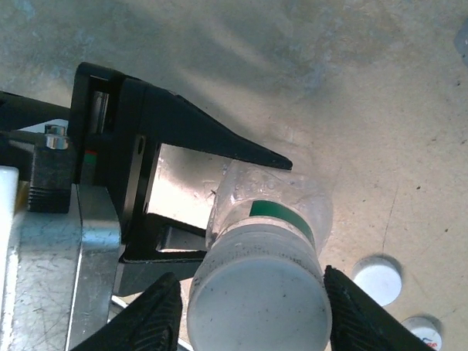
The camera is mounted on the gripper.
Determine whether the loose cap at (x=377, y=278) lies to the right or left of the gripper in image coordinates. right
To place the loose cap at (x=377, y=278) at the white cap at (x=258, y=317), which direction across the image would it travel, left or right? left
